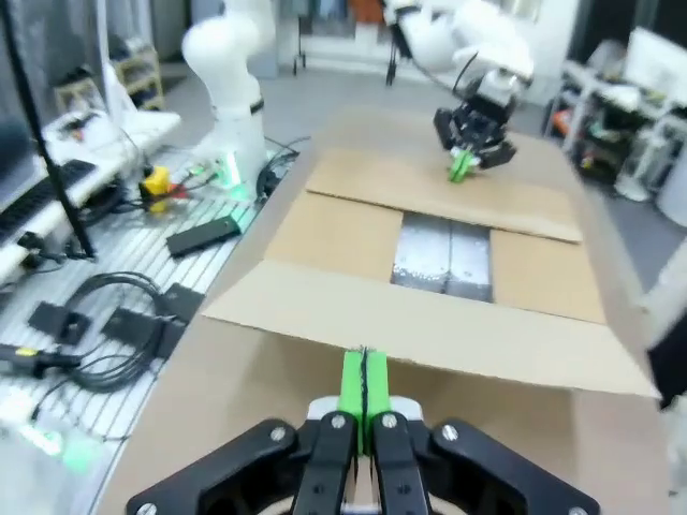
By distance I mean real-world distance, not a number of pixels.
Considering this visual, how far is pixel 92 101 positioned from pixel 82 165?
7.367ft

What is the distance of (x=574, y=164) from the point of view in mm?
2553

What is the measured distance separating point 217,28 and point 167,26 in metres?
4.759

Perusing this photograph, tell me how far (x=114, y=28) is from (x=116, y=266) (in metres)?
3.424

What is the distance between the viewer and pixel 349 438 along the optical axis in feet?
0.316

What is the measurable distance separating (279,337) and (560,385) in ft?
0.979

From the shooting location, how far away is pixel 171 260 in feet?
2.333

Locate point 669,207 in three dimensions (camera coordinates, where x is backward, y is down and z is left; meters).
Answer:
(-2.316, -0.481, -2.602)

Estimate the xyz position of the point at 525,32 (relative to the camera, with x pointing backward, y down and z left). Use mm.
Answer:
(-3172, -2404, -1848)

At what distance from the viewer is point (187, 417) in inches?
13.66

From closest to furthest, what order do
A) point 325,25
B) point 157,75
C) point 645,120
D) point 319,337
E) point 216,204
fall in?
point 319,337, point 216,204, point 645,120, point 157,75, point 325,25

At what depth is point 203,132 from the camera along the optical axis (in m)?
2.808

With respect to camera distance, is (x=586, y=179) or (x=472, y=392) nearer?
(x=472, y=392)

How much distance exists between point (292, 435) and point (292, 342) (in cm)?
32.9

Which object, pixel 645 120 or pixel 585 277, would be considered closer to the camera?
pixel 585 277

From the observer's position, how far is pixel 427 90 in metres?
3.715

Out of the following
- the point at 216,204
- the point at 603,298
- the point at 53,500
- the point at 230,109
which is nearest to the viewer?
the point at 53,500

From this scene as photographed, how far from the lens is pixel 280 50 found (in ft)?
12.228

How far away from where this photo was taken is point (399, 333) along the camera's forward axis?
0.261m

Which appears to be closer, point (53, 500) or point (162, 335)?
point (53, 500)

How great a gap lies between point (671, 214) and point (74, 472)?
362.2cm

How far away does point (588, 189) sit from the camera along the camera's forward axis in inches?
97.52

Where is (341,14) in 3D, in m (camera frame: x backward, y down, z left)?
(-3.366, -2.560, 0.030)
